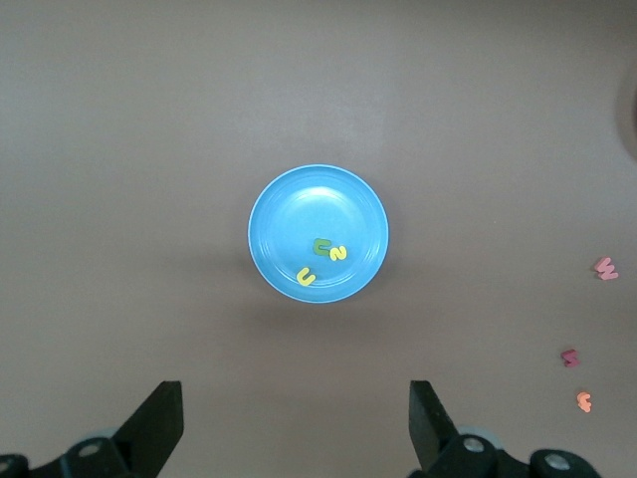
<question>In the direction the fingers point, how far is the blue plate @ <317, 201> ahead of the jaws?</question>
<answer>Roughly 401 mm.</answer>
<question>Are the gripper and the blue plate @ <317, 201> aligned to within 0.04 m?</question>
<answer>Nope.</answer>
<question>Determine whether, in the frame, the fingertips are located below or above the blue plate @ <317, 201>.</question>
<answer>Below.</answer>
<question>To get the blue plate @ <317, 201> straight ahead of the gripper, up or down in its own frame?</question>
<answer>Up.</answer>
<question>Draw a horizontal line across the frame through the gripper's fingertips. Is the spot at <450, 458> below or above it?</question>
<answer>Below.</answer>
